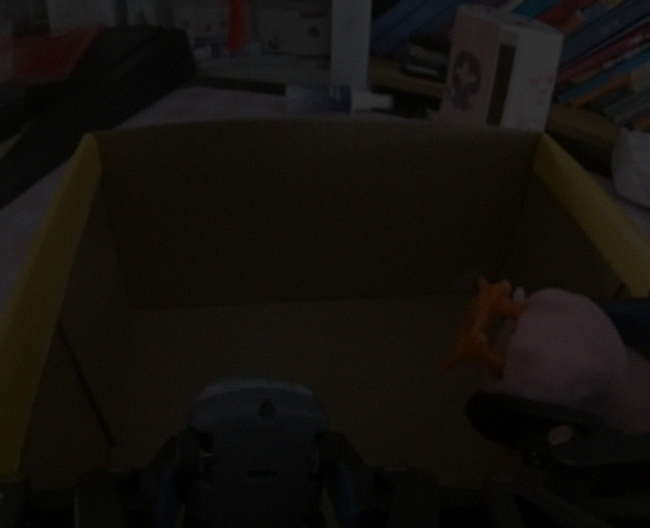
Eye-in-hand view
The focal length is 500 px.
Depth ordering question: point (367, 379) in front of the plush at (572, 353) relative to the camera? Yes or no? no
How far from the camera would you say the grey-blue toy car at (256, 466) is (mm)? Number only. 117
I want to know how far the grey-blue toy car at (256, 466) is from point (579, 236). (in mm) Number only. 186
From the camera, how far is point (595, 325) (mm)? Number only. 134
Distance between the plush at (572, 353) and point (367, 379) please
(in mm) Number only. 142
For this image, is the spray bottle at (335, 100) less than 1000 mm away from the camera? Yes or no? yes
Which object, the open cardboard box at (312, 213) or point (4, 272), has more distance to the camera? point (4, 272)
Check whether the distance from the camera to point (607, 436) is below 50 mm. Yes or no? no
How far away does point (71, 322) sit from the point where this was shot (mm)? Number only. 167
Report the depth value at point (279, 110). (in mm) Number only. 531
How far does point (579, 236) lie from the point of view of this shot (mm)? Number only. 220
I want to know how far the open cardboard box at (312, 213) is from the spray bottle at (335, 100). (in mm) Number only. 301
